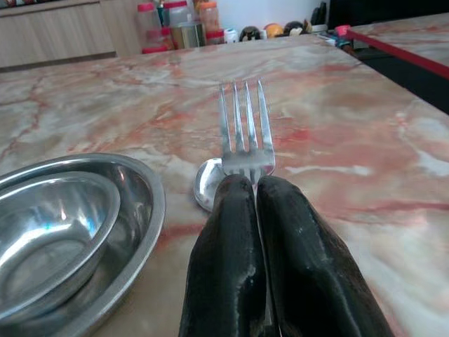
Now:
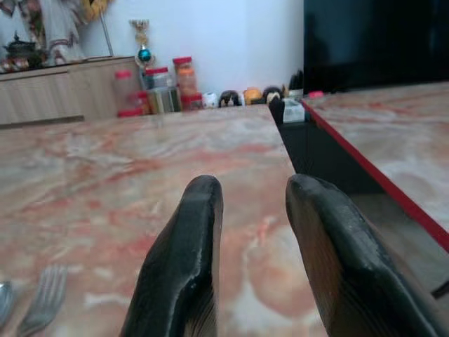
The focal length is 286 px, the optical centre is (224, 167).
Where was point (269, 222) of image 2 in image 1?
[403, 116]
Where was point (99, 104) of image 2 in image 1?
[127, 40]
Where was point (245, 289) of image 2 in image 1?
[421, 154]
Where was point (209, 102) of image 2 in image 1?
[230, 39]
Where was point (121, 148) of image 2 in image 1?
[195, 74]
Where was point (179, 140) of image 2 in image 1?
[250, 65]
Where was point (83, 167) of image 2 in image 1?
[173, 89]
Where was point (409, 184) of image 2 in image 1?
out of view
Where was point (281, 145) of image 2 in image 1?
[362, 64]
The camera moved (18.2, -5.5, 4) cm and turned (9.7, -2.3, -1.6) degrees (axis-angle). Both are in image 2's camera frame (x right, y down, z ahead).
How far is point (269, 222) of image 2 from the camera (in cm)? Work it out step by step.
Match in image 1: (403, 116)
Lens distortion: small
Corrected for the turn = (403, 116) rotated by (-9.7, 2.3, 1.6) degrees = (417, 169)
Parallax in x = 417 − 269 = 148 px
Pixels from centre = 417 − 224 = 193 px
Depth = (focal length × move right − pixels from centre × move ahead) ÷ parallax = (286 × 18.2 − 193 × 4) ÷ 148 = (5205.2 − 772) ÷ 148 = 4433.2 ÷ 148 = 30.0 cm
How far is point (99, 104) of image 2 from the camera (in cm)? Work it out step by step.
Match in image 1: (127, 40)
Lens distortion: small
Corrected for the turn = (127, 40) rotated by (-9.7, 2.3, 1.6) degrees = (147, 93)
Parallax in x = 147 − 99 = 48 px
Pixels from centre = 147 − 224 = -77 px
Depth = (focal length × move right − pixels from centre × move ahead) ÷ parallax = (286 × 18.2 − (-77) × 4) ÷ 48 = (5205.2 − (-308)) ÷ 48 = 5513.2 ÷ 48 = 114.9 cm
